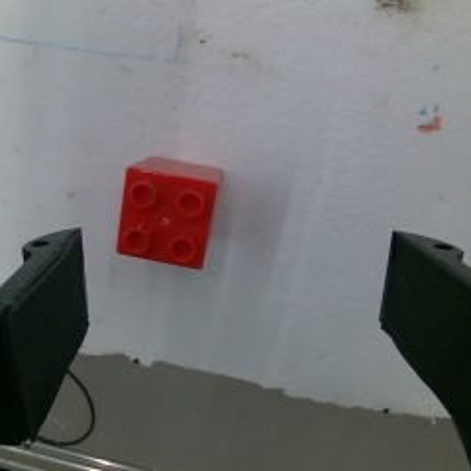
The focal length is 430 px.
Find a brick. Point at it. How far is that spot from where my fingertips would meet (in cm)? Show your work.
Where the fingertips would meet: at (228, 263), depth ≈ 11.4 cm
Brick: at (169, 210), depth ≈ 14.6 cm
Ahead = object depth - fingertip depth = 14.6 - 11.4 = 3.2 cm
Right of the fingertips ≈ -1.7 cm
Down from the fingertips ≈ -1.6 cm
Distance = √(ahead² + right² + down²) = √(3.2² + (-1.7)² + (-1.6)²) = 4.0 cm
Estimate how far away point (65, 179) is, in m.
0.187
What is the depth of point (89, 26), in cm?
17.0
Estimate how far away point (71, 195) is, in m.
0.189
